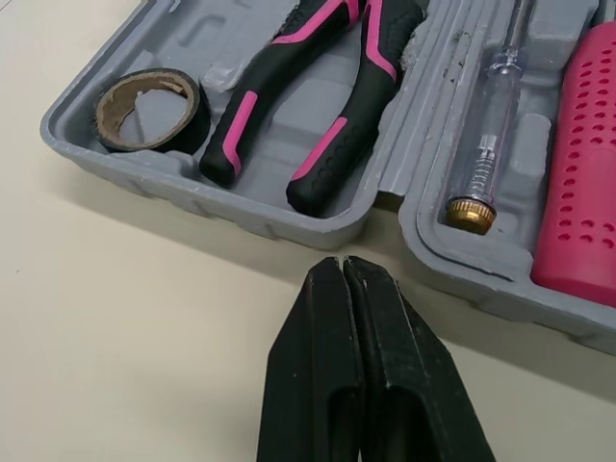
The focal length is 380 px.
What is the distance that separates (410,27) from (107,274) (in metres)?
0.138

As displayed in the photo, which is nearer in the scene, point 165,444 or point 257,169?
point 165,444

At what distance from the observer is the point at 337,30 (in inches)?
5.78

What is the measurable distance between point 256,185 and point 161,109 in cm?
4.9

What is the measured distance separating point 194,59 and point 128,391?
125mm

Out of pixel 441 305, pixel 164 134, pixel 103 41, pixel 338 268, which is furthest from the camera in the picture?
pixel 103 41

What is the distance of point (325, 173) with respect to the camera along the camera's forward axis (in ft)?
0.368

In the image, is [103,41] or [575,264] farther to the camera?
[103,41]

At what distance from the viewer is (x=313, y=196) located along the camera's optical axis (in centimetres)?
11.0

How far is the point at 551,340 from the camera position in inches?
3.94

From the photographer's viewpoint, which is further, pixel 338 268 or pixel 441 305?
pixel 441 305

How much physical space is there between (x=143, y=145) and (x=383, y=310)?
102mm

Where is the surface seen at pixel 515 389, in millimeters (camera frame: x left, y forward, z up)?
(-53, 96, -40)

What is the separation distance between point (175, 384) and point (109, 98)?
0.105 m

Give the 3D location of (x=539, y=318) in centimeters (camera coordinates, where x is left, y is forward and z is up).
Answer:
(-5.7, 9.3, -2.1)

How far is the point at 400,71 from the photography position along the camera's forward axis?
13.1 cm

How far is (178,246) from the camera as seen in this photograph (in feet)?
0.407

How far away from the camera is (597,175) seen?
104 mm

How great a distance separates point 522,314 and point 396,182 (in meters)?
0.047

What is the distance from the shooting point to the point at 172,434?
10.2cm

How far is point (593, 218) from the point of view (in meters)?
0.098

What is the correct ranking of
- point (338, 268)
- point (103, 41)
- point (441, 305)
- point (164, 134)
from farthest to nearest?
point (103, 41) > point (164, 134) > point (441, 305) > point (338, 268)

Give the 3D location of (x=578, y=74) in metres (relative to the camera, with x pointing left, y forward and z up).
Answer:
(-0.087, 0.121, 0.051)
